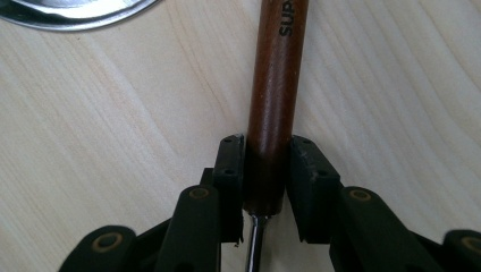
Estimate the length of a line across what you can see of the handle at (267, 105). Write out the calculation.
Real size ~ 1.4 cm
Endpoints: (251, 104), (294, 109)
Apparent size = sqrt((294 - 251)**2 + (109 - 104)**2) = 43 px
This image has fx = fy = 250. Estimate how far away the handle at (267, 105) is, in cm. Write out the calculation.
Depth = focal length * real size / apparent size = 250 * 1.4 / 43 = 8.1 cm
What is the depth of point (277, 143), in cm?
8.3
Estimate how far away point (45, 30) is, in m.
0.112
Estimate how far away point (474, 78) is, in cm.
10.8
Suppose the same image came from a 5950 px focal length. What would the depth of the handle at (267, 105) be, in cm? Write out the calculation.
Depth = focal length * real size / apparent size = 5950 * 1.4 / 43 = 193.7 cm
